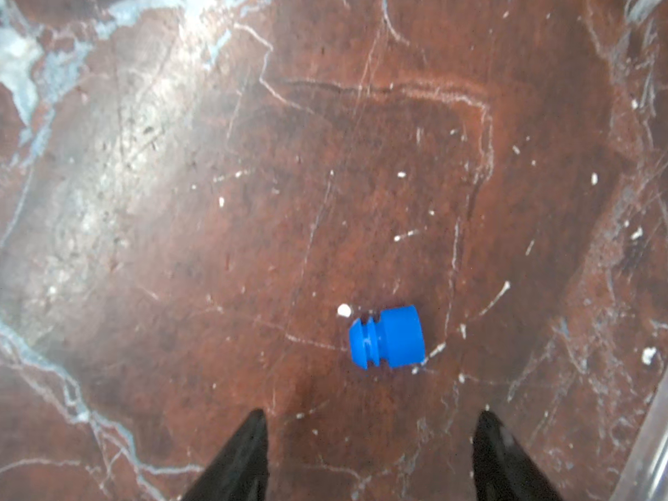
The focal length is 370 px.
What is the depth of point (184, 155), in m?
0.11
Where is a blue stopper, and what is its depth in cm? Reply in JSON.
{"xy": [389, 339], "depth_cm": 11.0}
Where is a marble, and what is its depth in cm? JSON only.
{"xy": [232, 108], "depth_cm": 11.1}
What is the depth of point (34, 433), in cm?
10.2
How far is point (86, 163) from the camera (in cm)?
10.4
